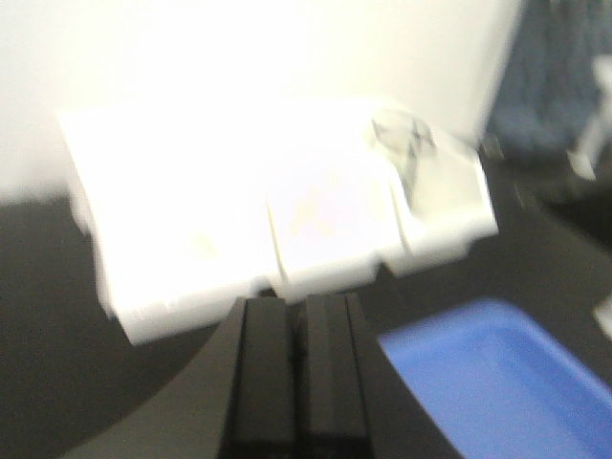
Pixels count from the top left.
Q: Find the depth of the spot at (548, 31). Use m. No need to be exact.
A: roughly 0.88 meters
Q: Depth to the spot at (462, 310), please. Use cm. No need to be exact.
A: roughly 56 centimeters
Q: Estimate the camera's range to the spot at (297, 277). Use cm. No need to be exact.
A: roughly 47 centimeters
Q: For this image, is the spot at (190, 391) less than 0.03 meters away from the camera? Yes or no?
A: no
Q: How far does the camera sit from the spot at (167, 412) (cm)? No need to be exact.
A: roughly 7 centimeters
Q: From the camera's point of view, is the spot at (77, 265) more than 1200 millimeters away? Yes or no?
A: no
